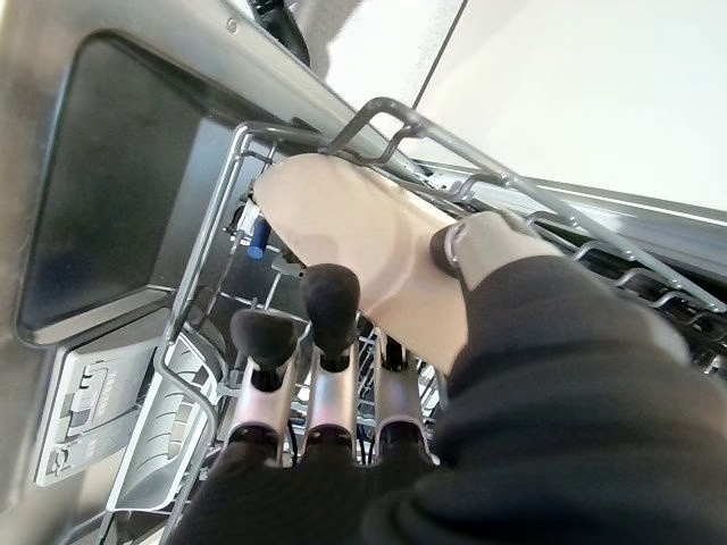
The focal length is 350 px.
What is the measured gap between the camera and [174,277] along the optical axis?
0.889 feet

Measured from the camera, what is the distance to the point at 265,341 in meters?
0.096

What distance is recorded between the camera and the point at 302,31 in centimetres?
54.3

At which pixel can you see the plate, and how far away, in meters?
(364, 254), 0.119 meters

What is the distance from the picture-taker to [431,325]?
11.3 centimetres

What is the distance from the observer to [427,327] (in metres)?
0.113

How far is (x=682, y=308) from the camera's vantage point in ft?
0.661

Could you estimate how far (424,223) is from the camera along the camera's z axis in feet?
0.405
